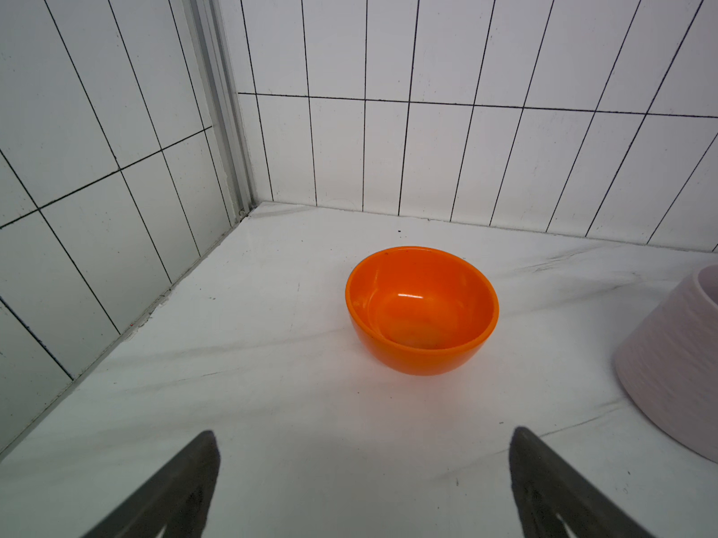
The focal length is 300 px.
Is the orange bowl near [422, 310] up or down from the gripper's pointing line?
down
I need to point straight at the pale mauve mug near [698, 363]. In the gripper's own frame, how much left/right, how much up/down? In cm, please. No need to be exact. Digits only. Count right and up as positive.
21, -4
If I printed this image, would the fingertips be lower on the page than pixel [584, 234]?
yes
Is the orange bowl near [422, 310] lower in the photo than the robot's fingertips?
no
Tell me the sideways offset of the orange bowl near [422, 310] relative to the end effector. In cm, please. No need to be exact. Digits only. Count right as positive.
6
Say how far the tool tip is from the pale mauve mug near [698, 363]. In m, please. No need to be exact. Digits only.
0.22
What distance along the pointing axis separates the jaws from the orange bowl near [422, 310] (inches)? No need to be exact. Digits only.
6
